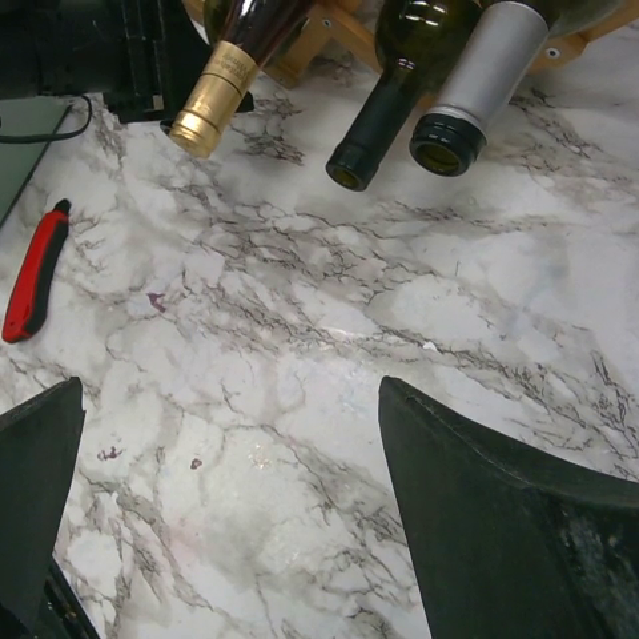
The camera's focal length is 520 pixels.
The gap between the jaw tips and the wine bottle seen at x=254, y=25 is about 9.6 inches.
